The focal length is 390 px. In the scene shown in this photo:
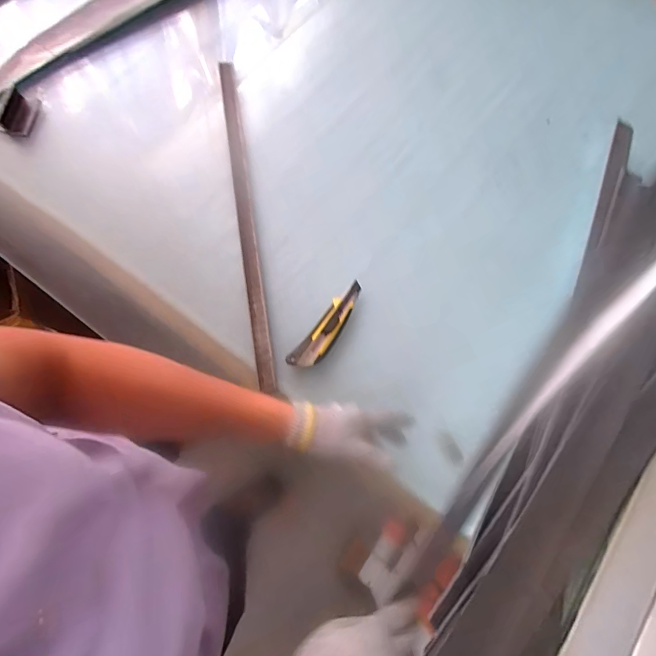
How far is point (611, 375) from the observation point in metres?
0.577

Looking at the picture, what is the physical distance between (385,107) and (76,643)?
2.684 feet

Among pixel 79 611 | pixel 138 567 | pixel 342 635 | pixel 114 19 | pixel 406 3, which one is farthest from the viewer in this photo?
pixel 406 3

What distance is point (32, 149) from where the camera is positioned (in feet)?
2.270

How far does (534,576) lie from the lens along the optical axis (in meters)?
0.522

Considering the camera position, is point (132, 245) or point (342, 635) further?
point (132, 245)

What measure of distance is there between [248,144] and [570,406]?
65.1cm

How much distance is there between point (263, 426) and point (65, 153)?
65.7 centimetres

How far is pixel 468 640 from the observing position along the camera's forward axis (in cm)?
50.3

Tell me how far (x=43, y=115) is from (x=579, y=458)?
1.038 m

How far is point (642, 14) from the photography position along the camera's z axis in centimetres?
82.3

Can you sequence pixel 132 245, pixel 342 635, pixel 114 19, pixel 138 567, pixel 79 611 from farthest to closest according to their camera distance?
pixel 114 19 → pixel 132 245 → pixel 342 635 → pixel 138 567 → pixel 79 611

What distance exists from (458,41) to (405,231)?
0.457m

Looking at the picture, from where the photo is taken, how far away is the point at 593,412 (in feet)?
1.863

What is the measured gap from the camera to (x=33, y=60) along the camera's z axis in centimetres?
67.3

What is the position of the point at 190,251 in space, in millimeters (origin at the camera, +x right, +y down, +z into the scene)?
(-221, -123, 631)

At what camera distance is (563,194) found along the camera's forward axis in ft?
2.351

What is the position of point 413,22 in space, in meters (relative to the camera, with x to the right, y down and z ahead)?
(0.177, -0.636, 0.820)

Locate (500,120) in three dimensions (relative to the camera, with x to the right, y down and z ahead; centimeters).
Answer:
(33.1, -39.9, 75.6)

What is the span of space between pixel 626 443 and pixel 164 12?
3.608 ft

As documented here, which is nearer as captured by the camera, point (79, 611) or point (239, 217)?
point (79, 611)

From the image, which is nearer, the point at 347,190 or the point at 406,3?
the point at 347,190

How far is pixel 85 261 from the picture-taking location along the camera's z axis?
0.637 metres
